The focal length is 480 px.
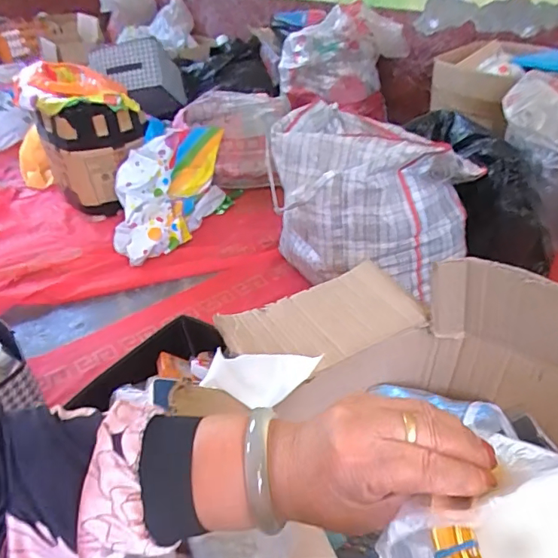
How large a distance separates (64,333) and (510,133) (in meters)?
1.338

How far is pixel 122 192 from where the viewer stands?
1729mm

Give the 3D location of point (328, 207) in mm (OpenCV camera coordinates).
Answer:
(106, -152, 1015)

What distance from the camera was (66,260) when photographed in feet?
5.078

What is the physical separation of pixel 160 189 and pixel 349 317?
1.237 meters

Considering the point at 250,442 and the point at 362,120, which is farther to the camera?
the point at 362,120

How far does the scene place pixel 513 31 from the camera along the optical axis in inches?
66.19

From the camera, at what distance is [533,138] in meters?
1.316

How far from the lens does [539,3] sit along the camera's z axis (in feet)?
5.231

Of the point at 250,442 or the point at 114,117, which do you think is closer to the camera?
the point at 250,442

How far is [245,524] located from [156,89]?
2.259m

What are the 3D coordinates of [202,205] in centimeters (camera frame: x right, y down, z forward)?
(-27.3, -26.2, 169.8)

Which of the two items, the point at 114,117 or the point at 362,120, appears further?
the point at 114,117

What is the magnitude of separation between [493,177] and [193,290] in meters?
0.848

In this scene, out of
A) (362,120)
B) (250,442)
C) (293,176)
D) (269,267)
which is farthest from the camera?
(269,267)

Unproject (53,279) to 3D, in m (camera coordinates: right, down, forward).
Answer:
(-0.710, 0.002, 1.509)

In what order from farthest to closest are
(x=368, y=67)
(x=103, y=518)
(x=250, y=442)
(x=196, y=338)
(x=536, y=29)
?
(x=368, y=67) → (x=536, y=29) → (x=196, y=338) → (x=250, y=442) → (x=103, y=518)

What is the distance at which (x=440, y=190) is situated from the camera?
41.60 inches

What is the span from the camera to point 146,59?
226.2 cm

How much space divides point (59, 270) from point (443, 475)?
1522 mm

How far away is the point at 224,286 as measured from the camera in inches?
55.70

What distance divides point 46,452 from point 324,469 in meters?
0.179

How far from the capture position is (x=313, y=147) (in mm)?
1022
